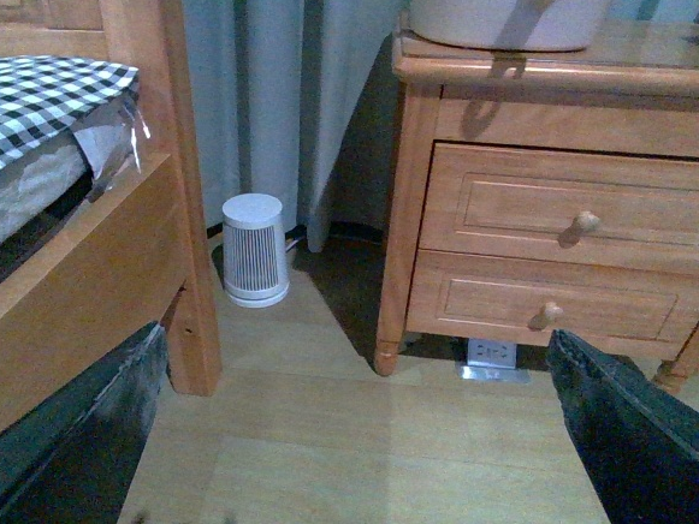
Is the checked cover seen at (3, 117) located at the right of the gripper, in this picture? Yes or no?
No
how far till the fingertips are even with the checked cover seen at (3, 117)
Approximately 23.8 cm
